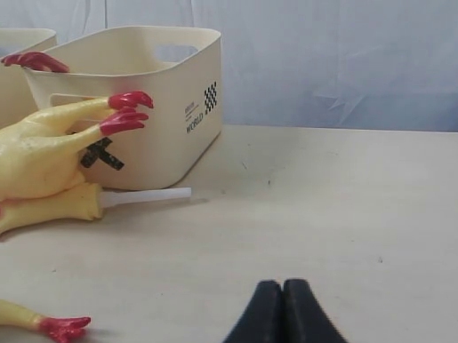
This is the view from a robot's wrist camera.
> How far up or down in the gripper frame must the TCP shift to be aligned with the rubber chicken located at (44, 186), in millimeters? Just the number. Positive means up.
-73
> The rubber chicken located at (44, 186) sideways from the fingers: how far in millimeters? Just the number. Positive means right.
-232
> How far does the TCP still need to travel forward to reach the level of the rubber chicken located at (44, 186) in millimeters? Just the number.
314
